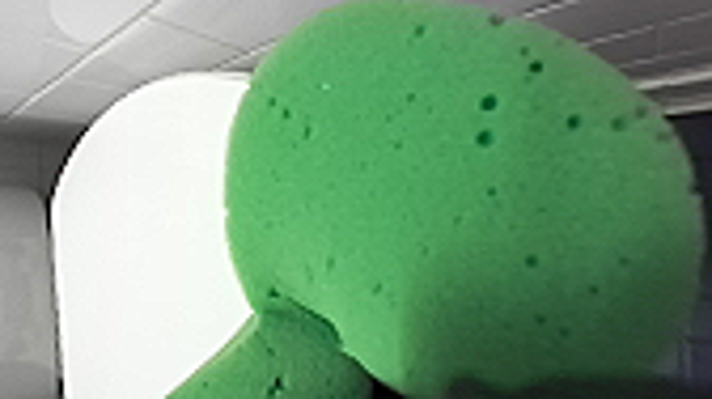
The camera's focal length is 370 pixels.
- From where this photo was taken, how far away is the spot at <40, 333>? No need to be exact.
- 0.48 m
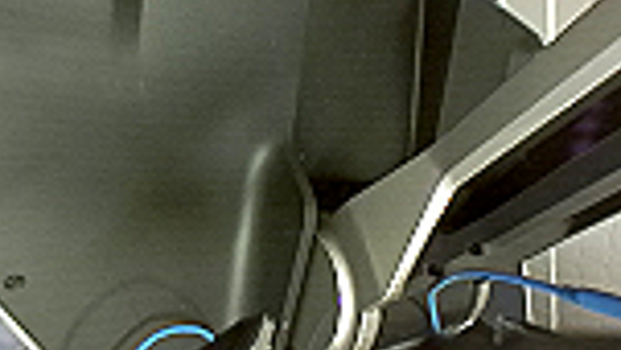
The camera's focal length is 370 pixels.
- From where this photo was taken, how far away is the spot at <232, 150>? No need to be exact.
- 0.27 m
